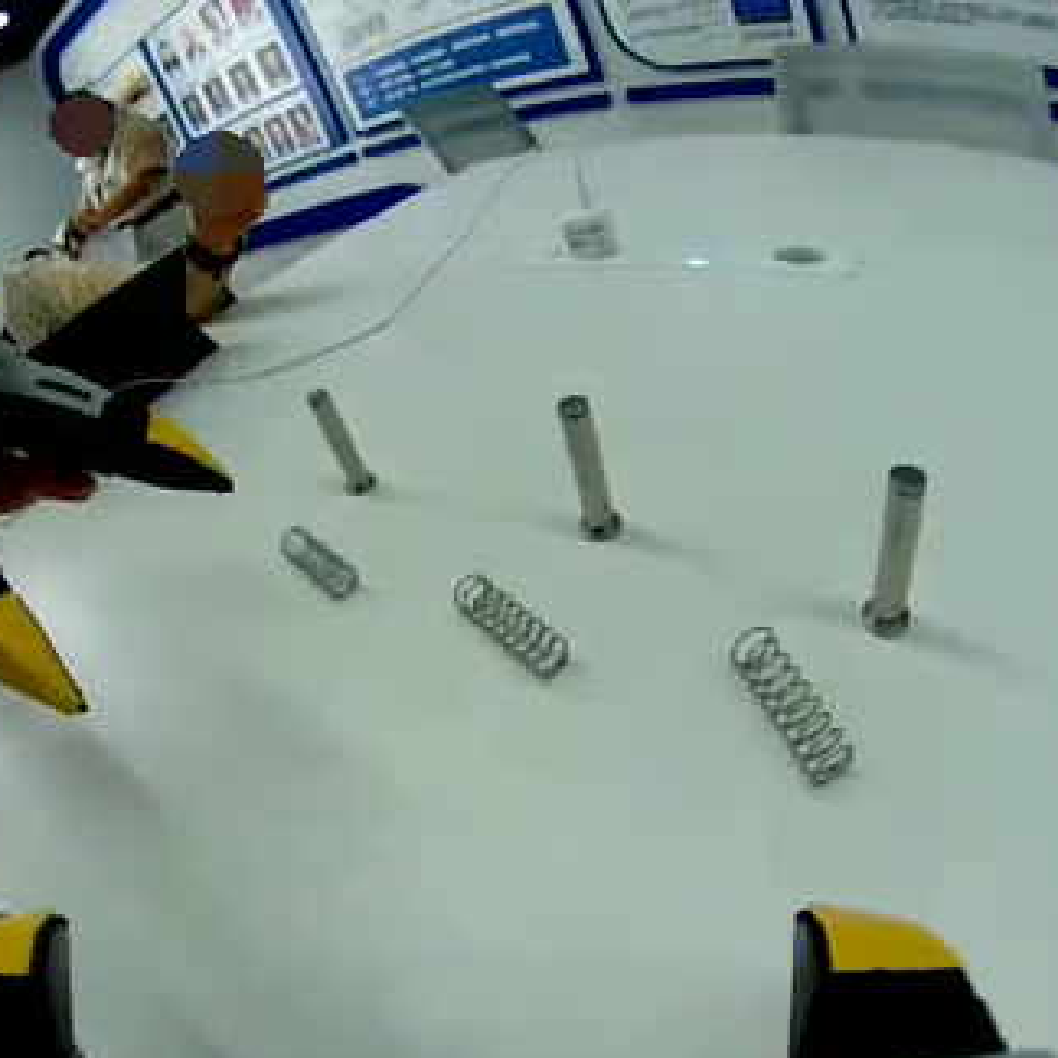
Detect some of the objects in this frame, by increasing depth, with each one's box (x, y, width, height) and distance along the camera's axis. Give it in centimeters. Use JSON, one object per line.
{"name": "metal spring", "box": [731, 627, 125, 160], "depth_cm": 16.7}
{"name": "metal pin", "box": [862, 464, 65, 173], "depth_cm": 18.4}
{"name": "metal spring", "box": [454, 571, 117, 108], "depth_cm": 22.9}
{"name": "metal pin", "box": [558, 395, 62, 147], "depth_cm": 26.0}
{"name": "metal spring", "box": [281, 526, 78, 75], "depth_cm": 31.1}
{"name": "gray mesh chair", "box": [402, 85, 137, 88], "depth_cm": 172.3}

